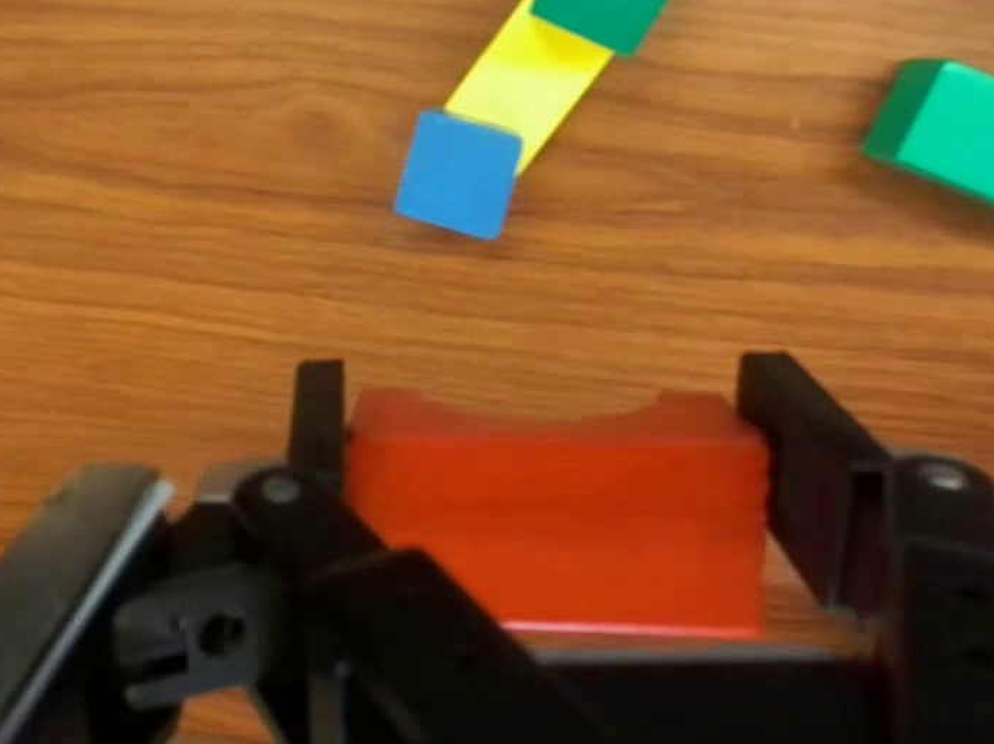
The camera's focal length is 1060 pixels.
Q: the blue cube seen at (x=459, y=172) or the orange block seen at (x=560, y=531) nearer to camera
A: The orange block
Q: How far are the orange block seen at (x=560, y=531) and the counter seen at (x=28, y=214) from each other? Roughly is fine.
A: Around 249 millimetres
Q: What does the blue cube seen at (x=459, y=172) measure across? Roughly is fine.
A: Around 29 millimetres
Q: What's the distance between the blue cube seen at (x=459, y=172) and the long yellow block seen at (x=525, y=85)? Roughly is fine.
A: Around 43 millimetres
